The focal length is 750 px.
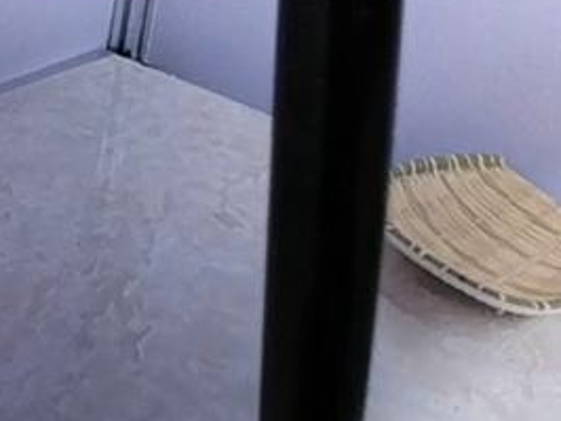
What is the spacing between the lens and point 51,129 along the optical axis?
1.792 ft

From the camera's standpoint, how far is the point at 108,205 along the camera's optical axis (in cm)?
47.3

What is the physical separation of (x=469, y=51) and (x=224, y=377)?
0.402 metres

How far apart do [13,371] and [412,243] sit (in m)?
0.251

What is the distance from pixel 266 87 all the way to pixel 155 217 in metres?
0.299

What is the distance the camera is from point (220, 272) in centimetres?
43.8

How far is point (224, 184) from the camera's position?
21.03 inches

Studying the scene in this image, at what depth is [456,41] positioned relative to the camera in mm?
635

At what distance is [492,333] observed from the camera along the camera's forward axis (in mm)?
451

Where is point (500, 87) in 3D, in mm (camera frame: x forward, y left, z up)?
(632, -192, 111)

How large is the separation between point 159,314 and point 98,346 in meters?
0.043

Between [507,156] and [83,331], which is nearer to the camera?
[83,331]

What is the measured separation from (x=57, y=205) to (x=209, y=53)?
0.333 meters

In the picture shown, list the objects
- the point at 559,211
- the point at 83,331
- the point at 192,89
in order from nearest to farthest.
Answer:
1. the point at 83,331
2. the point at 559,211
3. the point at 192,89

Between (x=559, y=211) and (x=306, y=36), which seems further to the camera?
(x=559, y=211)

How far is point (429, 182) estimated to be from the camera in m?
0.560

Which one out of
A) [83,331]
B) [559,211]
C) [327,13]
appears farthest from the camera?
[559,211]

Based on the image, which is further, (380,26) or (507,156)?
(507,156)

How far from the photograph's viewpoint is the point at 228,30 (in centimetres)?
73.0

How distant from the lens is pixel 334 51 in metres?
0.049

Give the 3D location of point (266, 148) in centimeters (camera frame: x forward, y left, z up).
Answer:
(59.8, 1.1, 5.0)

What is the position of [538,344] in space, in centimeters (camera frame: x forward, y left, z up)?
(45.3, -16.6, -8.3)

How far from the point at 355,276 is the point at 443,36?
0.621 m
